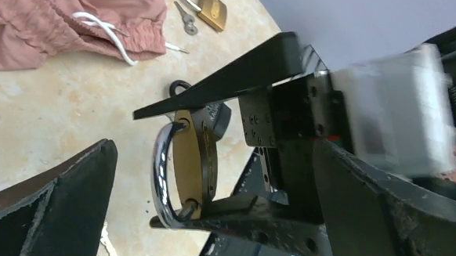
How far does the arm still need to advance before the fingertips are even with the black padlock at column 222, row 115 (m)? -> 0.192
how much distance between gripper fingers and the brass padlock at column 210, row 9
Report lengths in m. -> 0.442
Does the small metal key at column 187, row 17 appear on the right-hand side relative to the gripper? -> no
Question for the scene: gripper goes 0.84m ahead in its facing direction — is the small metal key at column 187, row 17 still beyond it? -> no
